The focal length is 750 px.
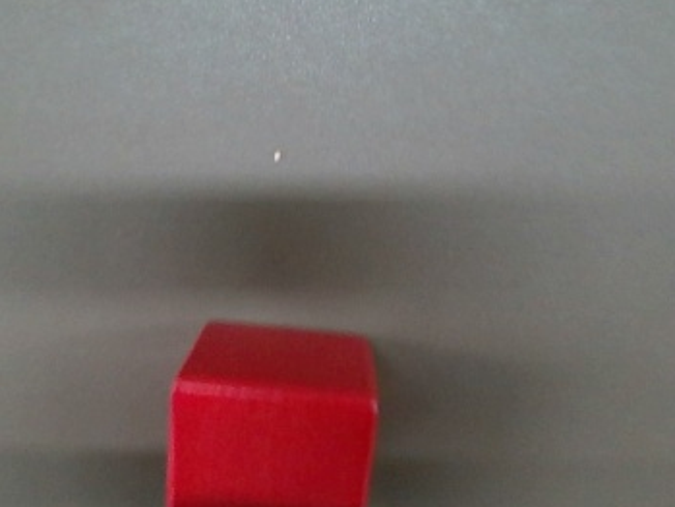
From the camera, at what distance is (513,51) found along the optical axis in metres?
0.205

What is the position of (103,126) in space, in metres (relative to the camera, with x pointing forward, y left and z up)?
(0.205, 0.065, 0.035)

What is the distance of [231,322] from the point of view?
21.7cm

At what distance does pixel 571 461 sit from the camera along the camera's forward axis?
22.9cm

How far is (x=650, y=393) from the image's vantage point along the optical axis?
225 mm

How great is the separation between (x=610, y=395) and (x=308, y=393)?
0.326 feet

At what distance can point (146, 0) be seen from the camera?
7.85 inches

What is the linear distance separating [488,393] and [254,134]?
0.102 metres

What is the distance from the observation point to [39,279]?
8.36 inches

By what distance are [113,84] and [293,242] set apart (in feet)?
0.215

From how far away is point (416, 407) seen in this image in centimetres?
22.5

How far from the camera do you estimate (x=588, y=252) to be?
217 millimetres

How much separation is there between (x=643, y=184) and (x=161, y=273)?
0.137m

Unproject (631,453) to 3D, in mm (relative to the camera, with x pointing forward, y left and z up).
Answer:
(229, -88, -61)

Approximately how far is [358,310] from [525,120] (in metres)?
0.069

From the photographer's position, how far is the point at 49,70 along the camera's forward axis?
0.202 meters

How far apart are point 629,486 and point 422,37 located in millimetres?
147

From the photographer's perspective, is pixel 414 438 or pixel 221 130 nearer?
pixel 221 130

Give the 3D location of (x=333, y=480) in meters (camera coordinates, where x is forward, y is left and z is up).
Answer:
(0.181, 0.001, -0.056)
